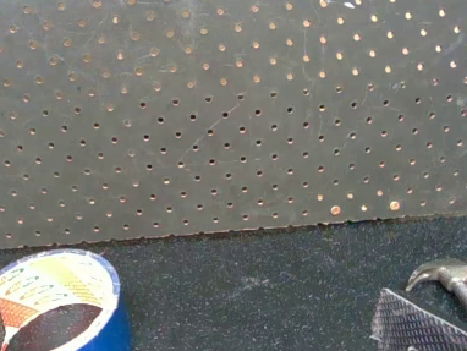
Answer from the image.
Should the camera swing left or right to bring the blue tape roll at (55, 317) toward the centre of the view?
Options: left | right
left
Which way, left or right, should a helper shove the blue tape roll at (55, 317), as seen by the camera, so the gap between it and the gripper shrinks?
Options: left | right
right
